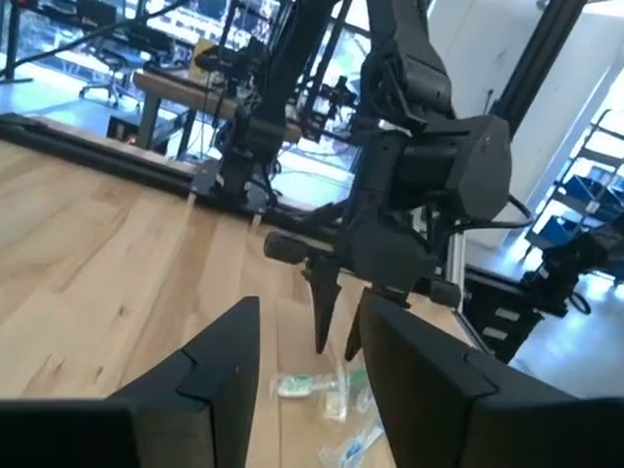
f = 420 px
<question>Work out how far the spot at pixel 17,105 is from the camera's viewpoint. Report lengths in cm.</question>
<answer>318.5</answer>
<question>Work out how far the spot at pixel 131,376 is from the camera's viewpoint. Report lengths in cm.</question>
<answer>29.8</answer>
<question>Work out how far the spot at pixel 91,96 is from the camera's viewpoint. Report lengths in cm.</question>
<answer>397.9</answer>
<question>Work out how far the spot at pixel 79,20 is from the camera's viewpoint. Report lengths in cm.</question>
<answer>354.2</answer>
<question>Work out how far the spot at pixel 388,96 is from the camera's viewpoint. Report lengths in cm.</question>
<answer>36.6</answer>
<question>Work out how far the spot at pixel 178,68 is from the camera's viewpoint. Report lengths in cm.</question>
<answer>213.4</answer>
